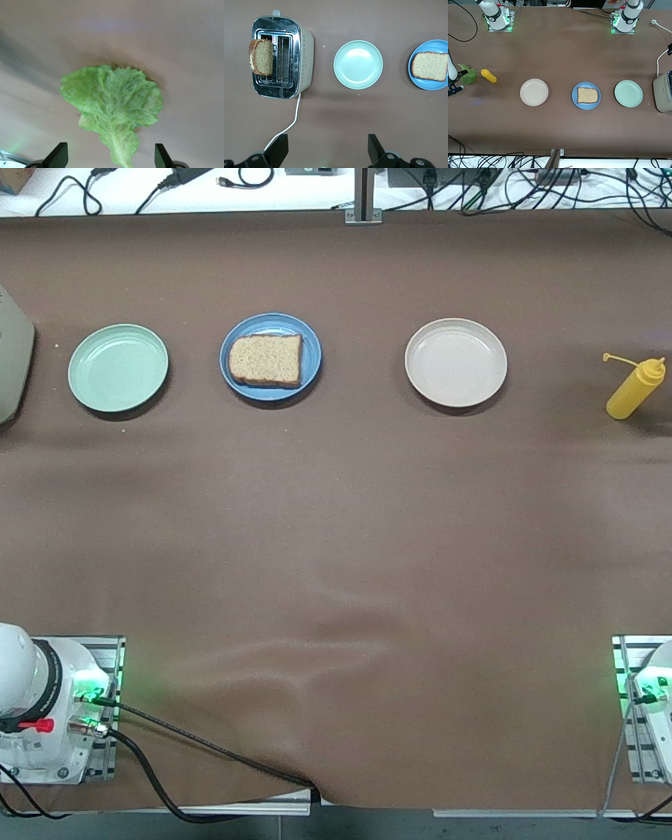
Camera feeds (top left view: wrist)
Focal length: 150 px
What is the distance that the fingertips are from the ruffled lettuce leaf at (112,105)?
4.7cm.

